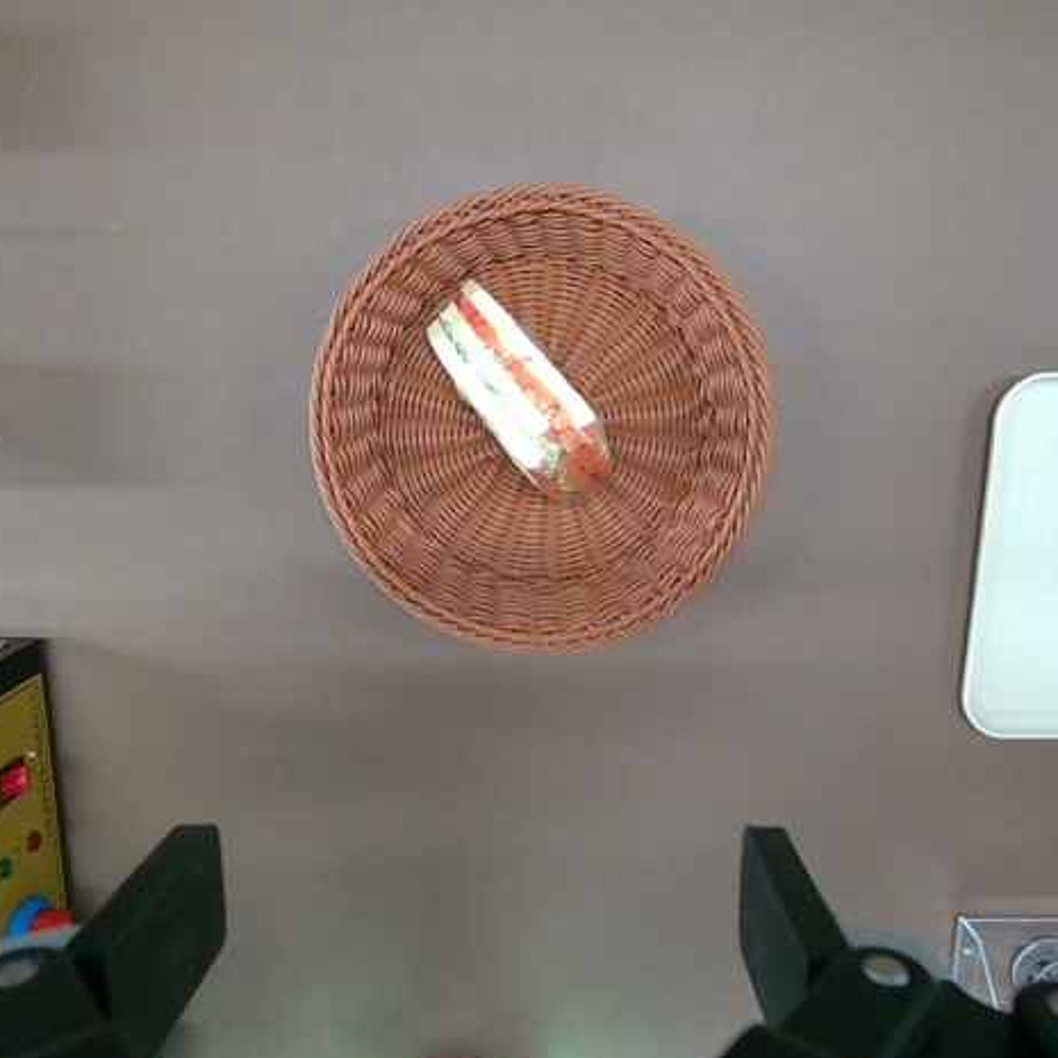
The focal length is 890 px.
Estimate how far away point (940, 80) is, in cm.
56.7
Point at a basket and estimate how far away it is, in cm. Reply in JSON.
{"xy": [392, 513], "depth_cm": 60.1}
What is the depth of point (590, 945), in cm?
69.7
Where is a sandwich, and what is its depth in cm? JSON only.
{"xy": [519, 387], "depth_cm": 51.1}
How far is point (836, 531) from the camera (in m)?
0.628
